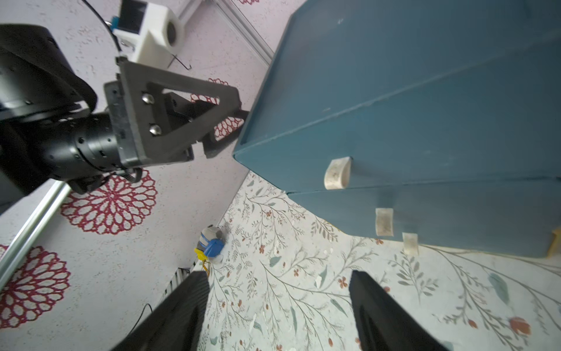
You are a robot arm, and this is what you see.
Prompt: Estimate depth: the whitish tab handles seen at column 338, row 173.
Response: 4.9 in

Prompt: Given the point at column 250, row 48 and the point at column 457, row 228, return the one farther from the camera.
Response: the point at column 250, row 48

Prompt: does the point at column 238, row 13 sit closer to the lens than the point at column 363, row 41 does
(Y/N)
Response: N

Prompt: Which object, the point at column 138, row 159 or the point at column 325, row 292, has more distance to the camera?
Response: the point at column 325, row 292

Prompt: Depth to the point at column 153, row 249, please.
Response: 24.7 in

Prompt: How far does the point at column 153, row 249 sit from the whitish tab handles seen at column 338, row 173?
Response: 27.8 in

